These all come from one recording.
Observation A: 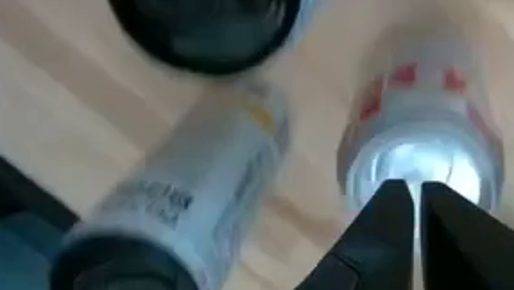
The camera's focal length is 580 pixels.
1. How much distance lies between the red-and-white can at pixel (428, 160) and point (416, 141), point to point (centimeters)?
~0.8 centimeters
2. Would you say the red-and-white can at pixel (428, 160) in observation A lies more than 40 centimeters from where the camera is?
No
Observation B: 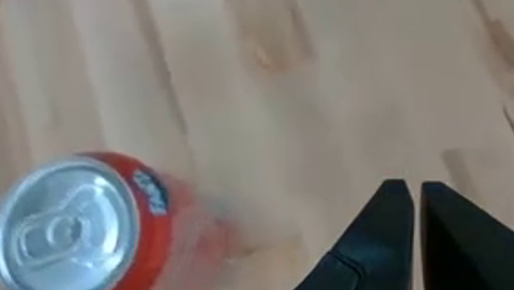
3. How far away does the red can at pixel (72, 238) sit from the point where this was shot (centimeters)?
~22.3 centimeters
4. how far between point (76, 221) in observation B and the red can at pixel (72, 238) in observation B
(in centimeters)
~0.6 centimeters
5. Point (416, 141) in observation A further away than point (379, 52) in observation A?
No
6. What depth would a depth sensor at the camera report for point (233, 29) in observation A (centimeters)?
~16.1 centimeters
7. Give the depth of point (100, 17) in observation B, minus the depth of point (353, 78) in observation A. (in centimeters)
6.6 centimeters
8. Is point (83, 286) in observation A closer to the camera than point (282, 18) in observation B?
Yes
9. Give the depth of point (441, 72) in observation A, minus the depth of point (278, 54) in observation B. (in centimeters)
-12.1 centimeters
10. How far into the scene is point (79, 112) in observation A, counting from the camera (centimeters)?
~37.6 centimeters
